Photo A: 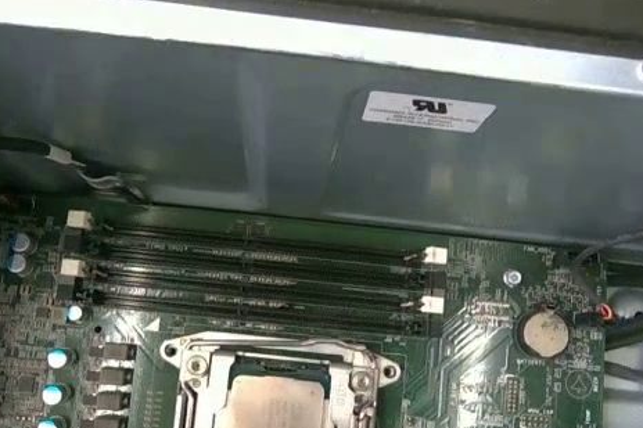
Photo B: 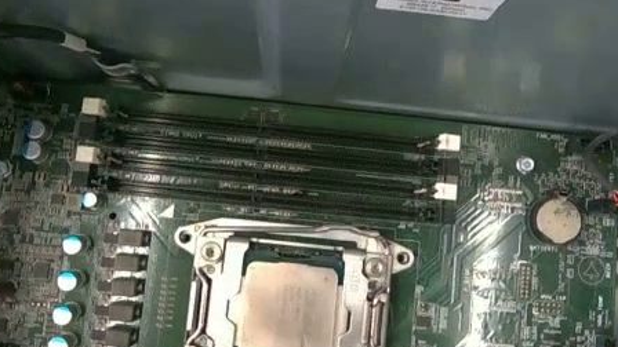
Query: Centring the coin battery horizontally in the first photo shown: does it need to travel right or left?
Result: left
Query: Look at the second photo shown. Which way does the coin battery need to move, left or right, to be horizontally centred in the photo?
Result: left
